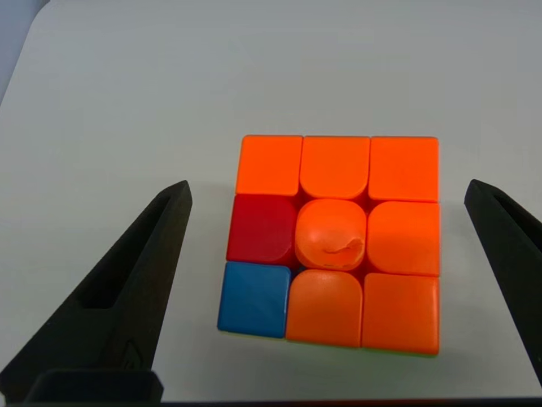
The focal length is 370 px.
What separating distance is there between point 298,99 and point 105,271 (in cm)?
12.5

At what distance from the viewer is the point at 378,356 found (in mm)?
137

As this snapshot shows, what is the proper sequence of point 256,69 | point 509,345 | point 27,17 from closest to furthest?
point 509,345
point 256,69
point 27,17

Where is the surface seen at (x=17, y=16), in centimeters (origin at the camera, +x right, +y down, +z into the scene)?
(-14.8, -11.0, 23.0)

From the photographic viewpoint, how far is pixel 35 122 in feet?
0.706

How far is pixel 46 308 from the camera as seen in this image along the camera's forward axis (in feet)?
0.590

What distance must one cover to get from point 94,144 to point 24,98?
0.060 m

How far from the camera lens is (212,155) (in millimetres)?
182

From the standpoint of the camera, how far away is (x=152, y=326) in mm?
87

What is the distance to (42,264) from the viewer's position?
18.7cm

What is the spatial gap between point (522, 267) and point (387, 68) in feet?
0.394

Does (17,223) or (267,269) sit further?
(17,223)

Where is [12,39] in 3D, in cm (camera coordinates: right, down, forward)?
(-15.0, -9.6, 22.8)

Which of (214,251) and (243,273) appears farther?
(214,251)

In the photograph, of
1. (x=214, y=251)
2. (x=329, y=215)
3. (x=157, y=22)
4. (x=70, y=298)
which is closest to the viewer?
(x=70, y=298)

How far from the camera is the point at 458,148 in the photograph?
0.153 metres

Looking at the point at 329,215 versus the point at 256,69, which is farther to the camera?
the point at 256,69

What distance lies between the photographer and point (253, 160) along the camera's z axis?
109 mm

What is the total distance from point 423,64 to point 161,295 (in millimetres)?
154

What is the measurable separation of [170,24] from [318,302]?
7.39 inches

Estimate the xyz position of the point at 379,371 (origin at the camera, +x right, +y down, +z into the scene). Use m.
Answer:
(0.042, 0.065, 0.136)

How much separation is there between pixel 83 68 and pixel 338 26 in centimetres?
14.6

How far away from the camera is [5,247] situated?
196 millimetres
